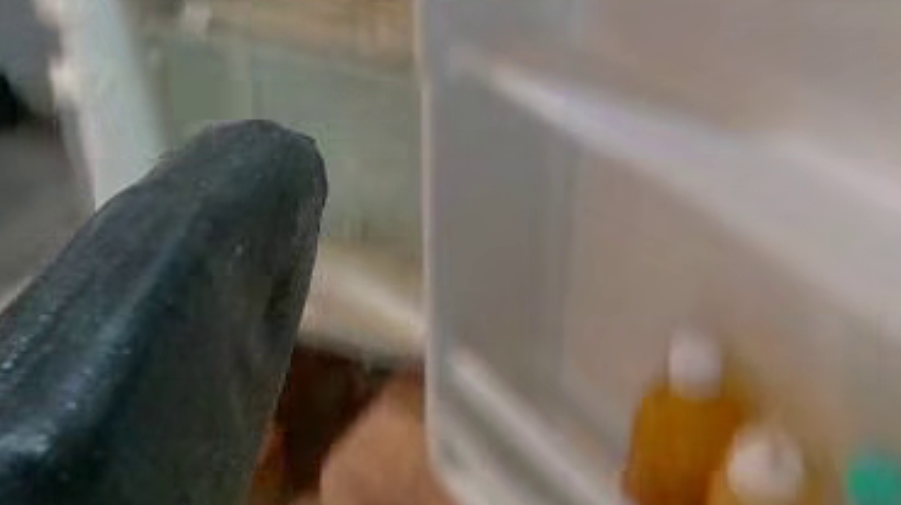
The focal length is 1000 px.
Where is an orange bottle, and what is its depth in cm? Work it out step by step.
Pixel: (692, 413)
Endpoints: (637, 420), (723, 453)
Size in pixels = sqrt((723 - 637)^2 + (453 - 420)^2) = 92 px
Actual size ≈ 4.9 cm
Distance from the camera = focal length * actual size / size in pixels = 1000 * 4.9 / 92 = 53.3 cm
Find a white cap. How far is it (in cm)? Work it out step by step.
Pixel: (697, 364)
Endpoints: (695, 330), (695, 396)
Size in pixels = 396 - 330 = 66 px
Actual size ≈ 3.4 cm
Distance from the camera = focal length * actual size / size in pixels = 1000 * 3.4 / 66 = 51.5 cm
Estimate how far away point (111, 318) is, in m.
0.064
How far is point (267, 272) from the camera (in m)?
0.085
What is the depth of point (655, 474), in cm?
54.5
